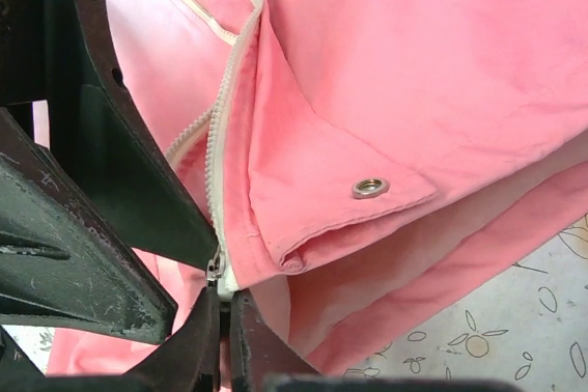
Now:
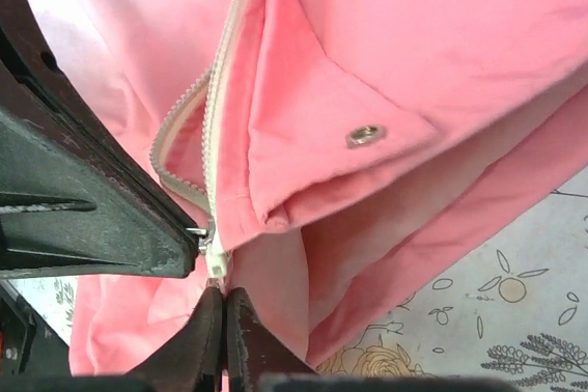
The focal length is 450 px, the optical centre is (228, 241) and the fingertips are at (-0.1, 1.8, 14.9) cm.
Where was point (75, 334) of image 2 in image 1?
[54, 358]
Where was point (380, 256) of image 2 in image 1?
[363, 306]
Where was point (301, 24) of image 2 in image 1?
[291, 85]
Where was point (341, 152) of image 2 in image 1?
[348, 201]
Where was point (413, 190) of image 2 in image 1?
[397, 251]
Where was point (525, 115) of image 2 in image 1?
[498, 196]
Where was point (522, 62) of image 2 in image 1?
[504, 141]
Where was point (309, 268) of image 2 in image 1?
[292, 310]
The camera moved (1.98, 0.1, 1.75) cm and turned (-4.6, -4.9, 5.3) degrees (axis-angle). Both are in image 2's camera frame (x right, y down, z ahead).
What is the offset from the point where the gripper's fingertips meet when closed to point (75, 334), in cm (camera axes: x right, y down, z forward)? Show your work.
Match in image 1: (54, 358)
Lens distortion: small
With the camera's turn undone = (54, 358) rotated by (4.6, 4.9, -5.3) degrees = (109, 331)
Disparity in x = 109 - 75 = 34 px
Pixels from centre = 109 - 228 = -119 px
Depth = (focal length * move right - pixels from centre * move ahead) / disparity = (450 * 1.98 - (-119) * 1.75) / 34 = (891 - (-208.25)) / 34 = 1099.25 / 34 = 32.3 cm
Right of the camera = (x - centre x) * depth / focal length = (75 - 228) * 32.3 / 450 = -11.0 cm
Down from the camera = (y - centre y) * depth / focal length = (334 - 241) * 32.3 / 450 = 6.7 cm
Offset = (right, down, depth) - fingertips = (-11.0, 6.7, 32.3) - (-0.1, 1.8, 14.9) = (-10.9, 4.9, 17.4) cm
Between the fingers? no
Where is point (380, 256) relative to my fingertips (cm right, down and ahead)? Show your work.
Match in image 1: (363, 306)
Lens distortion: small
With the camera's turn undone = (363, 306) rotated by (4.6, 4.9, -5.3) degrees = (409, 256)
Disparity in x = 409 - 380 = 29 px
Pixels from centre = 409 - 228 = 181 px
Depth = (focal length * move right - pixels from centre * move ahead) / disparity = (450 * 1.98 - 181 * 1.75) / 29 = (891 - 316.75) / 29 = 574.25 / 29 = 19.8 cm
Right of the camera = (x - centre x) * depth / focal length = (380 - 228) * 19.8 / 450 = 6.7 cm
Down from the camera = (y - centre y) * depth / focal length = (256 - 241) * 19.8 / 450 = 0.7 cm
Offset = (right, down, depth) - fingertips = (6.7, 0.7, 19.8) - (-0.1, 1.8, 14.9) = (6.8, -1.1, 4.9) cm
Between the fingers? no
